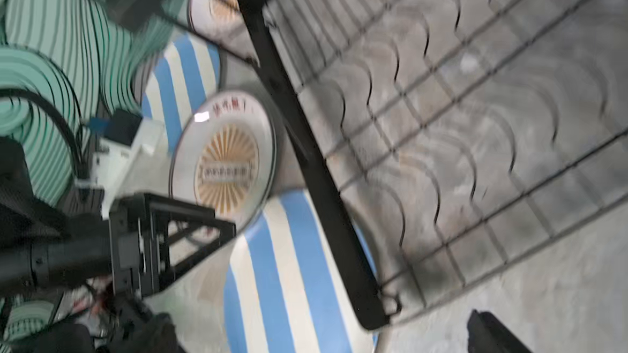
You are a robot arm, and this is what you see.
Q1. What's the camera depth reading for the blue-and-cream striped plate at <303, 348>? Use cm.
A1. 36.2 cm

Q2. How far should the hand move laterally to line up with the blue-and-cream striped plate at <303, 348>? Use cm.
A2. left by 1.3 cm

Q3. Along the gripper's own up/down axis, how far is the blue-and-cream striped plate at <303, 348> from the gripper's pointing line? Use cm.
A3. down by 26.2 cm

